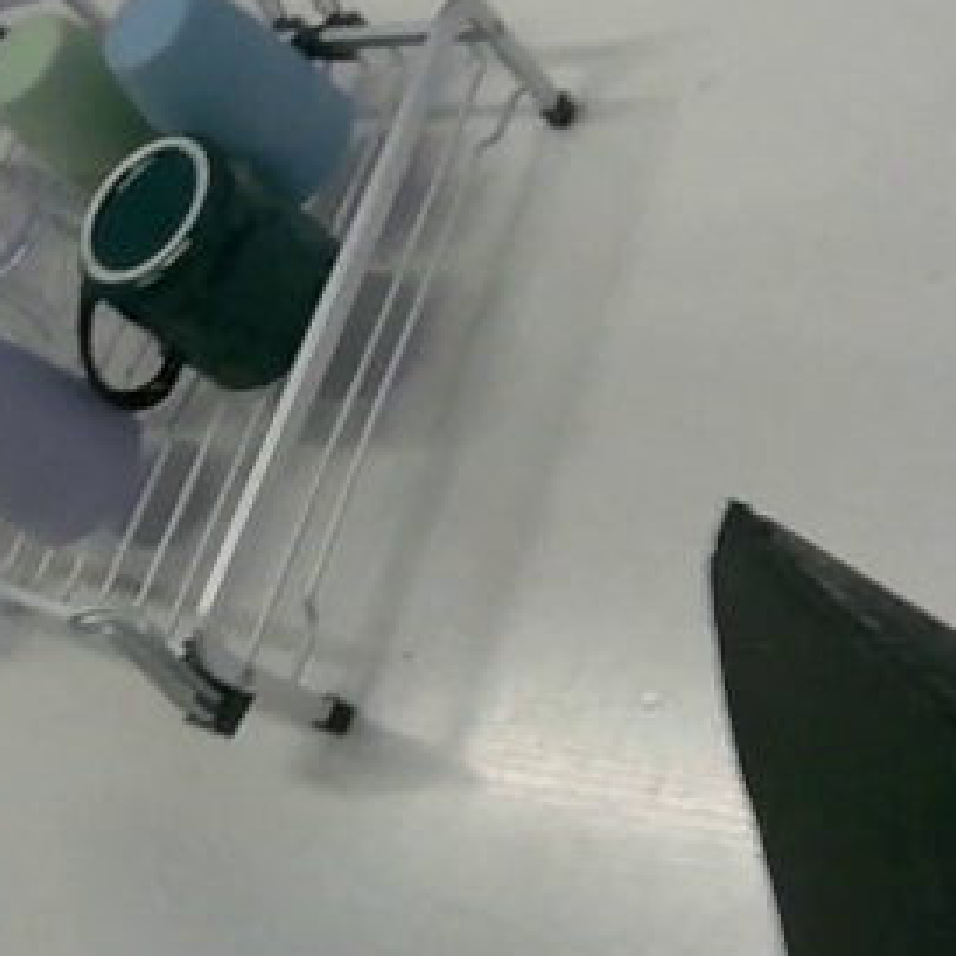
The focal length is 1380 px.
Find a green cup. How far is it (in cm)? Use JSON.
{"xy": [47, 82], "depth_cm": 63.0}
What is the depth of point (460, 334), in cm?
62.4
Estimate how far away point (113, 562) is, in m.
0.676
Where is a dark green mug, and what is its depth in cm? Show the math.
Pixel: (211, 260)
Opposite edges: (206, 141), (206, 376)
Size in pixels = 376 - 141 = 235 px
Actual size ≈ 10.2 cm
Distance = focal length · actual size / size in pixels = 1380 · 10.2 / 235 = 59.9 cm
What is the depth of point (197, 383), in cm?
70.6
